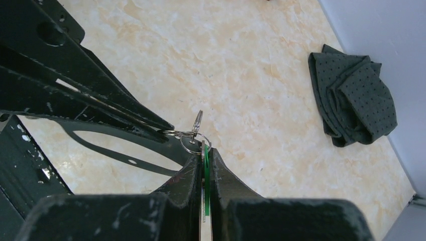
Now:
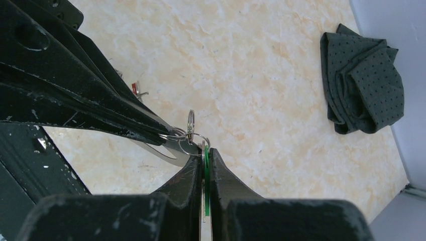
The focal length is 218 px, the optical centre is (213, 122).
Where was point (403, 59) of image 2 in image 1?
[387, 72]
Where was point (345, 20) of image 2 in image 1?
[329, 40]
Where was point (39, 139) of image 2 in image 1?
[43, 169]
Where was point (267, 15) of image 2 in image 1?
[255, 40]
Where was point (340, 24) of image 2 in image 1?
[324, 45]
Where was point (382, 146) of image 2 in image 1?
[382, 157]
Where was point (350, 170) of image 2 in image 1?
[354, 184]
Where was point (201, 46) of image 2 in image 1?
[196, 72]
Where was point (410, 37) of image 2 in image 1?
[390, 52]
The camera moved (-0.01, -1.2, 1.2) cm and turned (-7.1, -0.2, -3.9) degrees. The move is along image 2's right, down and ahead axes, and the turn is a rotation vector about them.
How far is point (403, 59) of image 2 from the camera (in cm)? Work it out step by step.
In image 1: (387, 72)
Lens distortion: small
Corrected for the turn = (387, 72) rotated by (7.1, 0.2, 3.9) degrees = (398, 55)
Disparity in x = 398 − 403 = -5 px, too small to triangulate
Depth ≈ 53.9 cm
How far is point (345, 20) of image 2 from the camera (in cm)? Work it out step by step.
In image 1: (329, 40)
Lens distortion: small
Corrected for the turn = (329, 40) rotated by (7.1, 0.2, 3.9) degrees = (343, 16)
Disparity in y = 16 − 20 = -4 px, too small to triangulate
Depth ≈ 53.6 cm
